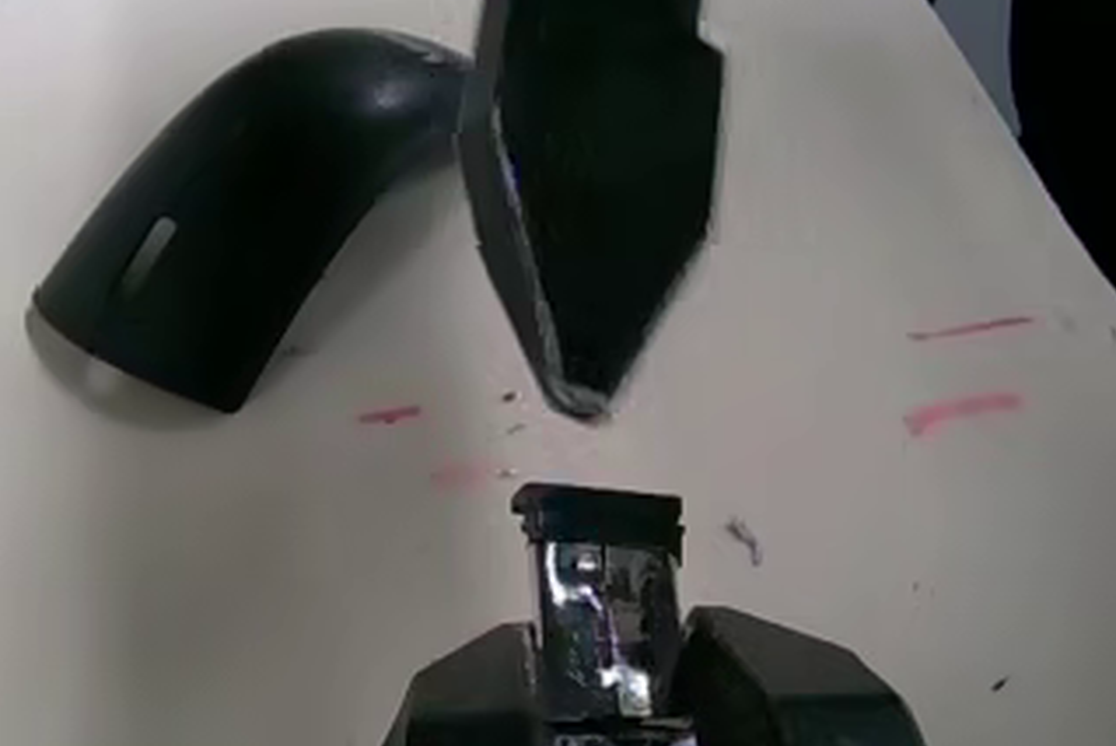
Could a parallel gripper set to 5.7 centimeters close around the all-black mouse cover?
Yes
Which has the larger depth value, the small dark receiver or the all-black mouse cover? Use a full sentence.
Between the small dark receiver and the all-black mouse cover, the one lying at greater depth is the all-black mouse cover.
